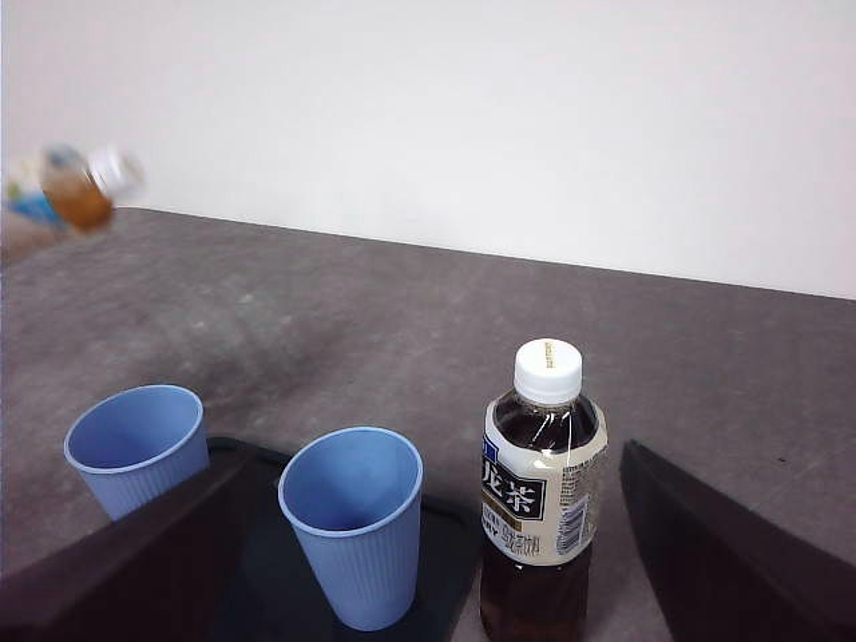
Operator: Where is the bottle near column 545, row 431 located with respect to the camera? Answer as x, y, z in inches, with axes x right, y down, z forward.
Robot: 1.9, 2.0, 10.9
